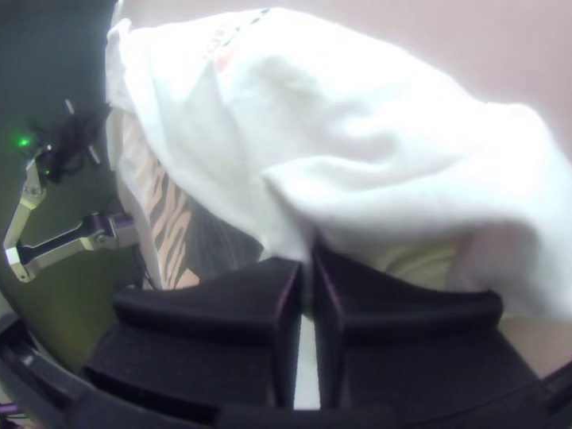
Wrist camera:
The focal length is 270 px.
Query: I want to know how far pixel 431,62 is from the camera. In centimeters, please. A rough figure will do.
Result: Approx. 7 centimeters.
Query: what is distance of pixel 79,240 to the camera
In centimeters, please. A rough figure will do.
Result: Approx. 53 centimeters.
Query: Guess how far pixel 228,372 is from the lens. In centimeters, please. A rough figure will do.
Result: Approx. 4 centimeters.
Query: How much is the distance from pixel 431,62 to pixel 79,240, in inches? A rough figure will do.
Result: Approx. 29 inches.
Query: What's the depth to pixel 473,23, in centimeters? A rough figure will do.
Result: Approx. 6 centimeters.
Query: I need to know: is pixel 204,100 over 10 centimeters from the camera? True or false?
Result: True.
